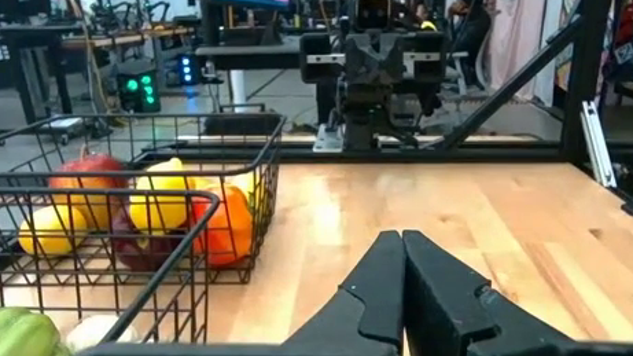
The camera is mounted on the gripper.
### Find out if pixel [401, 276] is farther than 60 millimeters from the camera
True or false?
True.

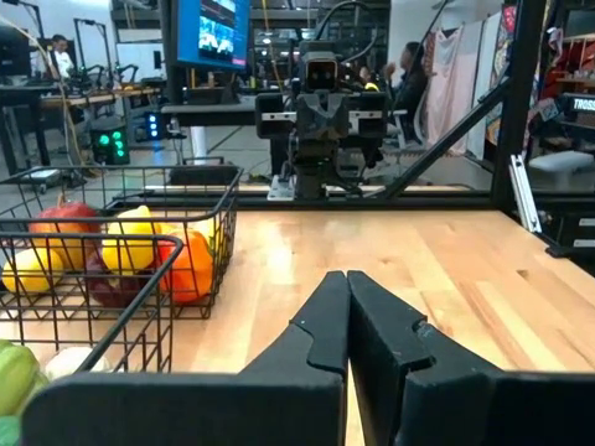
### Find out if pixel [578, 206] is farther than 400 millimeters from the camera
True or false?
True.

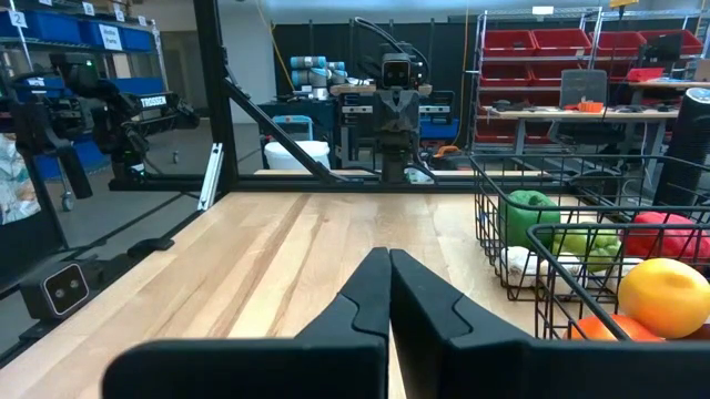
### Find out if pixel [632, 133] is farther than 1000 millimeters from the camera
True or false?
True.

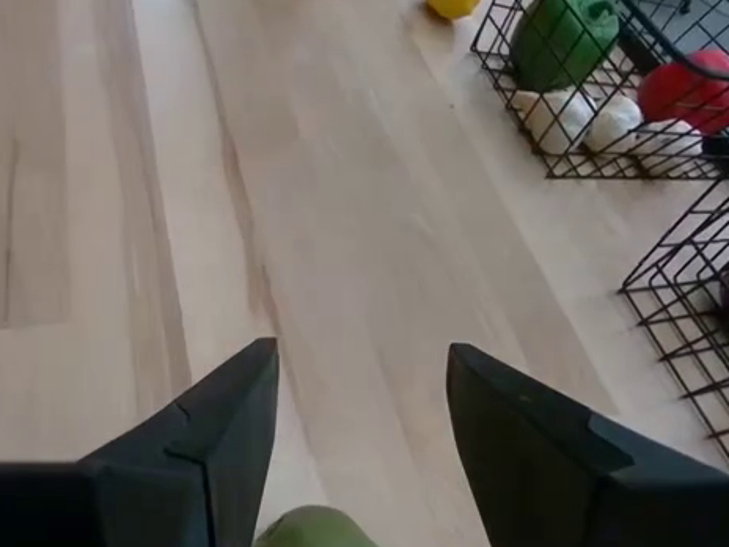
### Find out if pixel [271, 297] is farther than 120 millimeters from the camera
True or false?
True.

